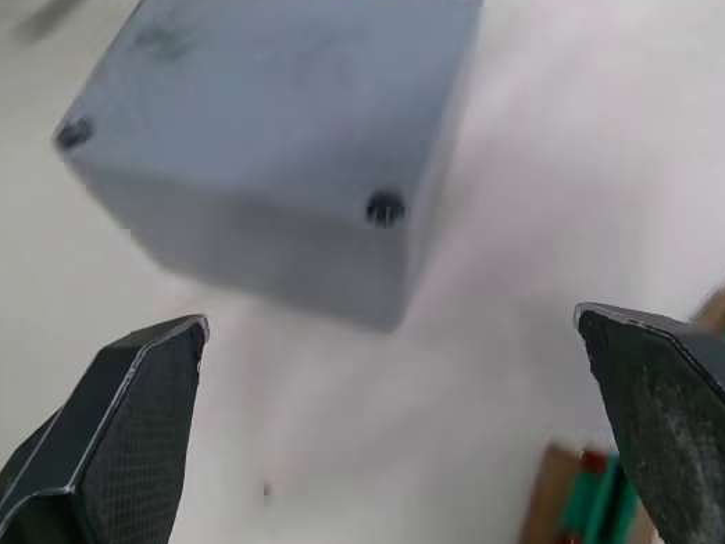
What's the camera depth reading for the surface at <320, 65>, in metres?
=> Approx. 0.115 metres.
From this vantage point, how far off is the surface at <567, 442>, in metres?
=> Approx. 0.136 metres.
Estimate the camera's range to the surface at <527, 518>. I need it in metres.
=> Approx. 0.130 metres.
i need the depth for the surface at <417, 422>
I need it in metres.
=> Approx. 0.139 metres.
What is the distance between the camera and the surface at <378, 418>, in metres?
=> Approx. 0.140 metres.
